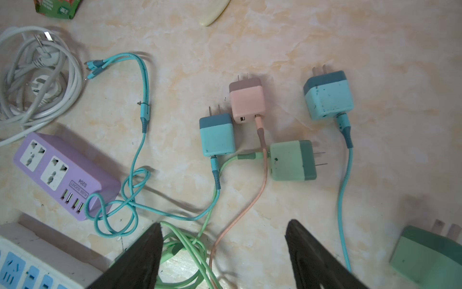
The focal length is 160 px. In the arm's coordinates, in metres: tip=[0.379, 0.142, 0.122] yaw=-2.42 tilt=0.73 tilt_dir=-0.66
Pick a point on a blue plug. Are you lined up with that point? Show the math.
Blue plug: pixel (217, 137)
Going straight down, the gripper lands at: (237, 204)
Gap right in the picture ≈ -0.020 m
Gap up in the picture ≈ 0.074 m
Picture right, in the arm's axes = (cos(yaw), sin(yaw)) = (cos(-2.42), sin(-2.42)) = (-0.751, -0.661)
Picture up, in the arm's axes = (-sin(yaw), cos(yaw)) = (0.661, -0.751)
Move = gap right × picture right + gap up × picture up = -0.020 × (-0.751, -0.661) + 0.074 × (0.661, -0.751) = (0.064, -0.042) m
Target = tip + move = (0.379, 0.142) + (0.064, -0.042) = (0.443, 0.100) m
Distance to move = √(0.064² + (-0.042)²) = 0.077 m
Lined up (within 0.02 m)? 0.077 ≥ 0.02, so no
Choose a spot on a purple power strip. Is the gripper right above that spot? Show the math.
Purple power strip: pixel (62, 172)
Going straight down, the gripper lands at: (237, 204)
Gap right in the picture ≈ -0.230 m
Gap up in the picture ≈ 0.038 m
Picture right, in the arm's axes = (cos(yaw), sin(yaw)) = (cos(-2.42), sin(-2.42)) = (-0.751, -0.661)
Picture up, in the arm's axes = (-sin(yaw), cos(yaw)) = (0.661, -0.751)
Move = gap right × picture right + gap up × picture up = -0.230 × (-0.751, -0.661) + 0.038 × (0.661, -0.751) = (0.198, 0.123) m
Target = tip + move = (0.379, 0.142) + (0.198, 0.123) = (0.577, 0.265) m
Distance to move = √(0.198² + 0.123²) = 0.233 m
Lined up (within 0.02 m)? 0.233 ≥ 0.02, so no
